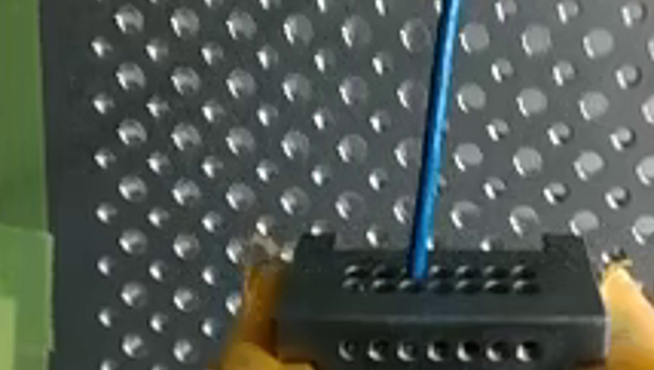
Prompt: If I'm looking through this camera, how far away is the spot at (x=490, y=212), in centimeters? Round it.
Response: 30 centimeters

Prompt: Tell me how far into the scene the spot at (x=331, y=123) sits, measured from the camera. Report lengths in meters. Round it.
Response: 0.32 meters

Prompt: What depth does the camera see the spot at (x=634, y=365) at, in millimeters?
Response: 110 millimeters

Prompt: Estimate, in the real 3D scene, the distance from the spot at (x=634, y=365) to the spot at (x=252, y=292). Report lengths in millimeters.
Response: 52 millimeters

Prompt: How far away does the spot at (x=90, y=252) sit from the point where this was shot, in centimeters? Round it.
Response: 35 centimeters

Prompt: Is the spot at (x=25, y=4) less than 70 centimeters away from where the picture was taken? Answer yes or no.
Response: yes

